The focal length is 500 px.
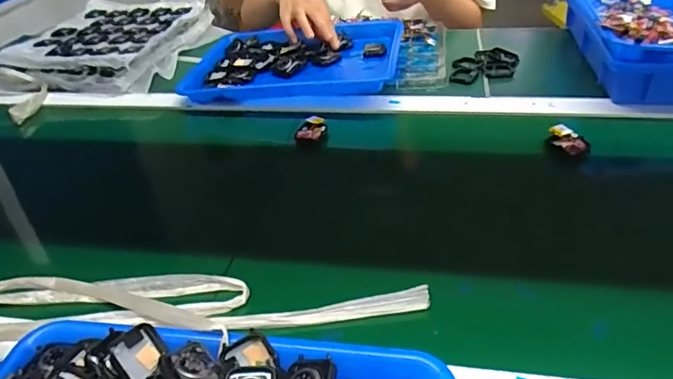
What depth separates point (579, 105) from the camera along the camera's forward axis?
2.156ft

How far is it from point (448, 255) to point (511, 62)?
0.49 m

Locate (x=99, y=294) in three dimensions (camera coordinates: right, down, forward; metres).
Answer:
(-0.216, 0.096, 0.453)

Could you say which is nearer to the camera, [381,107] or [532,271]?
[381,107]

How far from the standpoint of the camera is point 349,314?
1.370 feet

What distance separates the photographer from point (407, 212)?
1.13 metres

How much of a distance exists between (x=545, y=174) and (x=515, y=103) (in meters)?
0.42

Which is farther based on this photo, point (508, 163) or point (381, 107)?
point (508, 163)

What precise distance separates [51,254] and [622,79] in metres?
1.10

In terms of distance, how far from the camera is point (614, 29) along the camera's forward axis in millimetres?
623

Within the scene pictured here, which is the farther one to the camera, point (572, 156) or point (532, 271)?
point (532, 271)

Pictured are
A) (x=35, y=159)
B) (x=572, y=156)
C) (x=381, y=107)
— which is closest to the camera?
(x=572, y=156)

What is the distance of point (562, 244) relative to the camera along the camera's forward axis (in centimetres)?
103.2

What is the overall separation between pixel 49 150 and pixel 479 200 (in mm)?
922

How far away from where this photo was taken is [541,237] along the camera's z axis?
1.05 metres

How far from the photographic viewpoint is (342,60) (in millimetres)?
783

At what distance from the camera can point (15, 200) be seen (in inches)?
37.09

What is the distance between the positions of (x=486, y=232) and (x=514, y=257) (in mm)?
79

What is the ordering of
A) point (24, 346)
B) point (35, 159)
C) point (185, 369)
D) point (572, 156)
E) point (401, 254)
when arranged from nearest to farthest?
point (185, 369)
point (24, 346)
point (572, 156)
point (35, 159)
point (401, 254)

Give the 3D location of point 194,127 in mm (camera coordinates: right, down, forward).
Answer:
(-210, -92, 733)

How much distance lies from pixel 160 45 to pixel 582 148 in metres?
0.66

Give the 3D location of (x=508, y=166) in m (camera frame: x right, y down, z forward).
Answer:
(0.370, -0.050, 1.068)

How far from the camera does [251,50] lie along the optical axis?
0.83 metres
